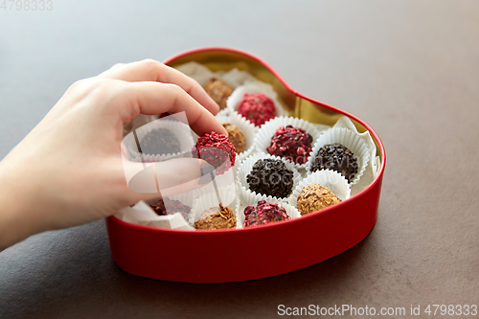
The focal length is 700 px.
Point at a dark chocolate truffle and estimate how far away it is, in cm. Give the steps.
Location: (336, 160)
Edges: (317, 153), (356, 167)
Apparent size = √((356 − 317)² + (167 − 153)²) = 41 px
Physical size ≈ 2.8 cm
Depth = focal length × physical size / apparent size = 700 × 2.8 / 41 = 47.8 cm
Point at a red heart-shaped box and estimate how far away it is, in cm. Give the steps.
Location: (254, 239)
Edges: (143, 276), (373, 130)
Apparent size = √((373 − 143)² + (276 − 130)²) = 272 px
Physical size ≈ 15.8 cm
Depth = focal length × physical size / apparent size = 700 × 15.8 / 272 = 40.7 cm
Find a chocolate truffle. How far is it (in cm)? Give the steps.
Location: (315, 198)
Edges: (297, 202), (334, 194)
Apparent size = √((334 − 297)² + (202 − 194)²) = 38 px
Physical size ≈ 2.4 cm
Depth = focal length × physical size / apparent size = 700 × 2.4 / 38 = 44.2 cm
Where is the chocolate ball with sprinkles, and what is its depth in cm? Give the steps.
Location: (290, 144)
Edges: (271, 140), (311, 148)
Apparent size = √((311 − 271)² + (148 − 140)²) = 41 px
Physical size ≈ 2.8 cm
Depth = focal length × physical size / apparent size = 700 × 2.8 / 41 = 47.8 cm
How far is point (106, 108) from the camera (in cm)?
39.7
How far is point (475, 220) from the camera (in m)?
0.451
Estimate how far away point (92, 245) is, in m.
0.440
